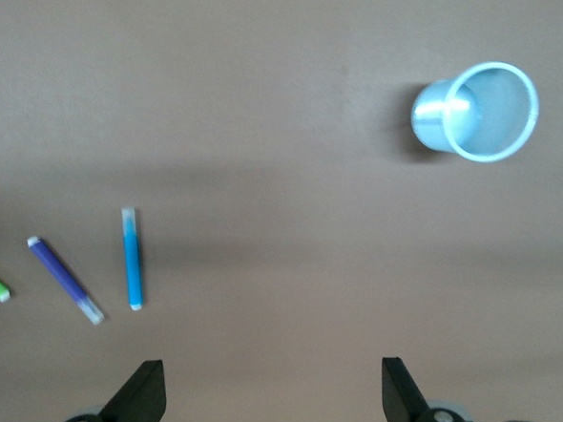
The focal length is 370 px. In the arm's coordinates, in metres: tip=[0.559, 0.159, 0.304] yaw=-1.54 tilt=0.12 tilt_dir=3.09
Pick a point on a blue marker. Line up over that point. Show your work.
Blue marker: at (38, 245)
Spot straight below the gripper: (289, 220)
Offset right in the picture ≈ -0.314 m
Offset up in the picture ≈ -0.024 m
Picture right, in the arm's axes = (cos(yaw), sin(yaw)) = (cos(-1.54), sin(-1.54)) = (0.031, -1.000)
Picture up, in the arm's axes = (-sin(yaw), cos(yaw)) = (1.000, 0.031)
Move = offset right × picture right + offset up × picture up = -0.314 × (0.031, -1.000) + (-0.024) × (1.000, 0.031) = (-0.034, 0.313) m
Goal = tip + move = (0.559, 0.159) + (-0.034, 0.313) = (0.525, 0.472) m
Distance to move = √((-0.034)² + 0.313²) = 0.315 m
Lined up already (within 0.02 m)? 0.315 ≥ 0.02, so no
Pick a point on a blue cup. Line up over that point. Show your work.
Blue cup: at (477, 115)
Spot straight below the gripper: (289, 220)
Offset right in the picture ≈ 0.224 m
Offset up in the picture ≈ 0.126 m
Picture right, in the arm's axes = (cos(yaw), sin(yaw)) = (cos(-1.54), sin(-1.54)) = (0.031, -1.000)
Picture up, in the arm's axes = (-sin(yaw), cos(yaw)) = (1.000, 0.031)
Move = offset right × picture right + offset up × picture up = 0.224 × (0.031, -1.000) + 0.126 × (1.000, 0.031) = (0.133, -0.220) m
Goal = tip + move = (0.559, 0.159) + (0.133, -0.220) = (0.692, -0.061) m
Distance to move = √(0.133² + (-0.220)²) = 0.257 m
Lined up already (within 0.02 m)? 0.257 ≥ 0.02, so no
